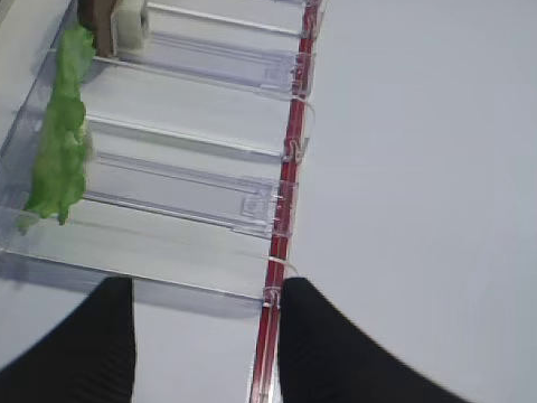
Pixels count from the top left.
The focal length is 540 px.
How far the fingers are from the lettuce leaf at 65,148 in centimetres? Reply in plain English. My estimate: 15.7 centimeters.
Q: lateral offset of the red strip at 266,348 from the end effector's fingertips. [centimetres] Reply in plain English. About 3.2 centimeters right.
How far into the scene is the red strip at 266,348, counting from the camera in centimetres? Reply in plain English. Estimated at 30.1 centimeters.
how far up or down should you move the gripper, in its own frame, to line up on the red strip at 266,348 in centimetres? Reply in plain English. Just 12.3 centimeters down.
